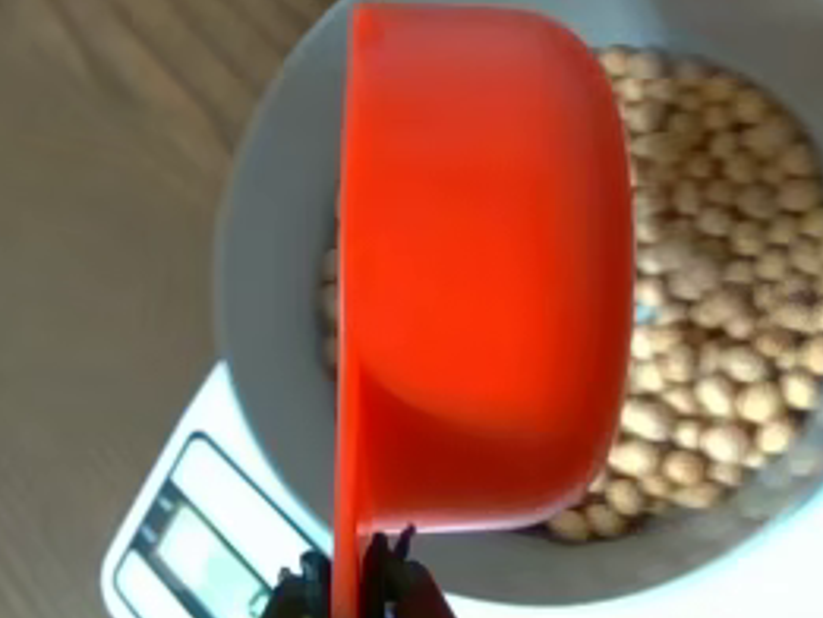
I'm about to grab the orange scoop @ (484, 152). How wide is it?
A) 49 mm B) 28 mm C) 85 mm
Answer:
B)
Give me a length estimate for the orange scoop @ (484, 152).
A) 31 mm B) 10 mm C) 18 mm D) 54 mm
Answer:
D)
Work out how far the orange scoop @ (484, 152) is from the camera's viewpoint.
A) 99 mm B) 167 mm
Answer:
A)
